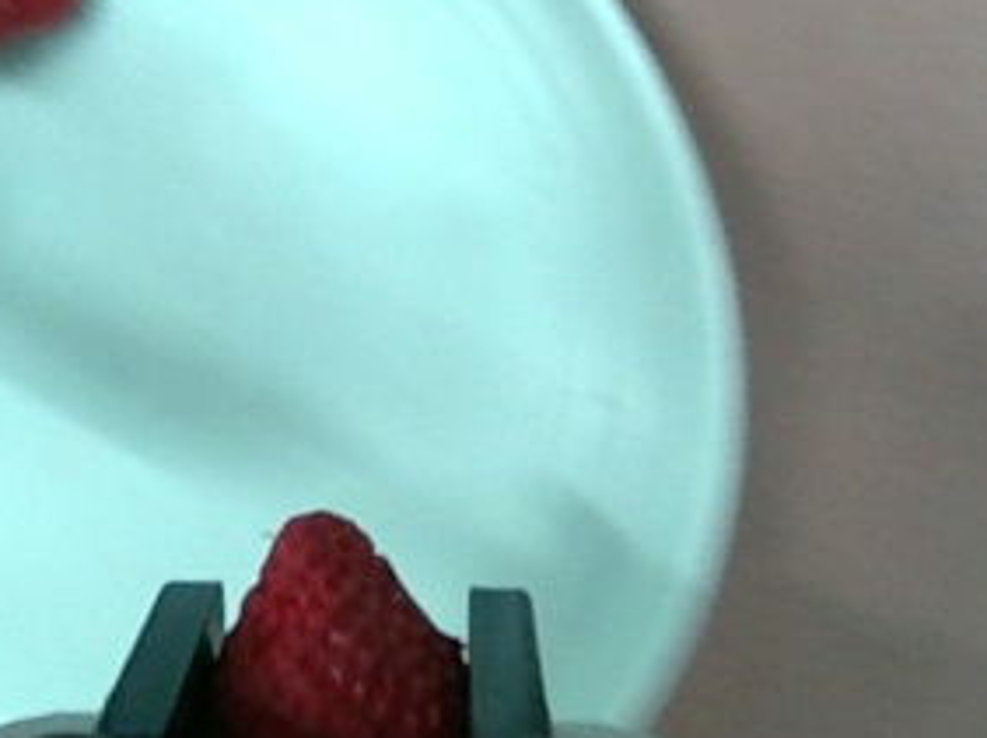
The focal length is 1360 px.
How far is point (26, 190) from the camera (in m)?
0.22
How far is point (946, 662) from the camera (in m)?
0.21
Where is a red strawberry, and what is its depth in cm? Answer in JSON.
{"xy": [334, 680], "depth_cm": 13.8}
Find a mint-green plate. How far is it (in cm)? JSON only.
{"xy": [453, 190], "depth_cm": 20.5}
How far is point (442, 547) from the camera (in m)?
0.22
